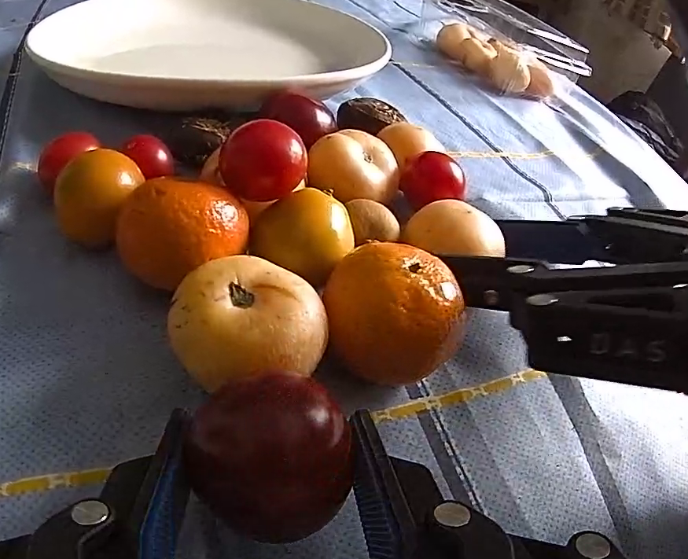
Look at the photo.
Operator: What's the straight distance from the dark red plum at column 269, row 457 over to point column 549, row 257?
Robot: 159 millimeters
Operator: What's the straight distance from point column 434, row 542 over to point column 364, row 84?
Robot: 340 millimeters
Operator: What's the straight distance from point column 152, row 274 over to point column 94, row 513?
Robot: 91 millimeters
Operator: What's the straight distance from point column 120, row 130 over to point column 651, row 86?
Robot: 1558 millimeters
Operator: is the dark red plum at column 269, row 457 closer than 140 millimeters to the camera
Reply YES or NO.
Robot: YES
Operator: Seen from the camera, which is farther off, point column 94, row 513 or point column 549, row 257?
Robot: point column 549, row 257
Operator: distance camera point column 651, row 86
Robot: 1203 millimeters
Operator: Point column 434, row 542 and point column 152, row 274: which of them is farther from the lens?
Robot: point column 152, row 274
